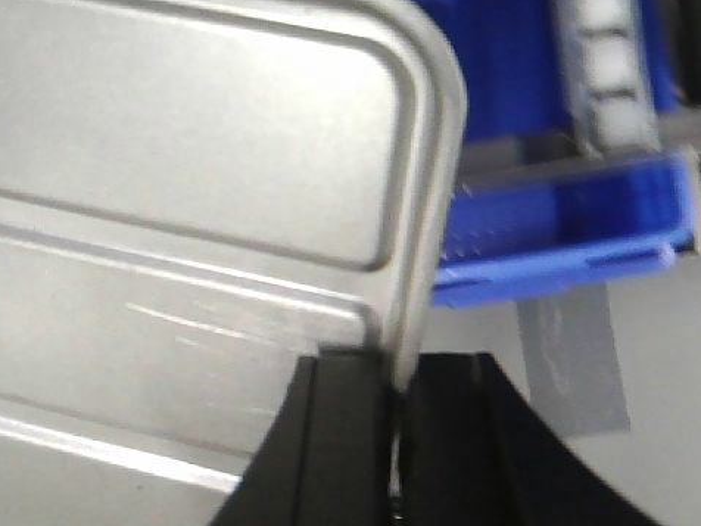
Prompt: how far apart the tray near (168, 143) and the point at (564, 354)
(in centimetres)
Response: 110 centimetres.

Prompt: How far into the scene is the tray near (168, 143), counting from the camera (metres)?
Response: 0.13 metres.

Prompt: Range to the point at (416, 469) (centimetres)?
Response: 9 centimetres.

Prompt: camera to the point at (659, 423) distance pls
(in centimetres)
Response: 94 centimetres.

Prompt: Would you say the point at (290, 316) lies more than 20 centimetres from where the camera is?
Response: No.

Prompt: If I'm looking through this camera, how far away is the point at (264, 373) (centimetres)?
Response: 14 centimetres.

